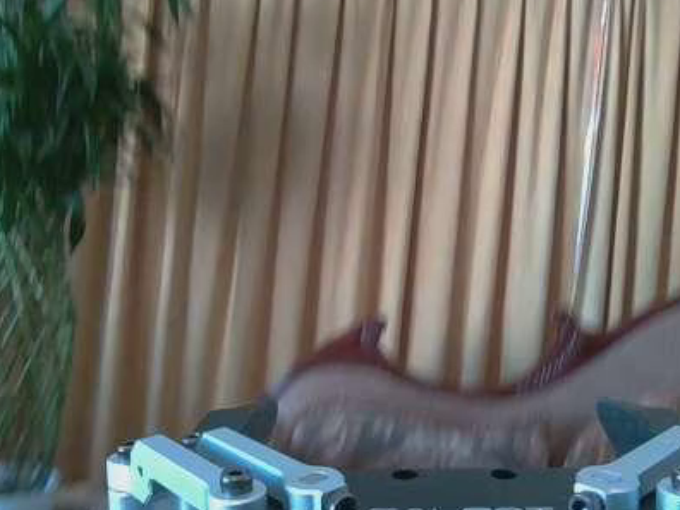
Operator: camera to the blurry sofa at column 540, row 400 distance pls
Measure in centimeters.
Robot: Looks like 195.4 centimeters.
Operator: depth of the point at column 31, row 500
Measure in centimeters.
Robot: Maybe 197.9 centimeters.
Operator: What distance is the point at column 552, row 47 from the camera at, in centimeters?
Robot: The depth is 251.3 centimeters.
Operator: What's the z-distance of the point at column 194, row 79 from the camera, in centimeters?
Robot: Close to 268.0 centimeters.
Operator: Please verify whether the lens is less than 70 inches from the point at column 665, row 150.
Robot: nope
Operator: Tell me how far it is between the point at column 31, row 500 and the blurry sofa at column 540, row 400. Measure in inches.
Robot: roughly 58.1 inches
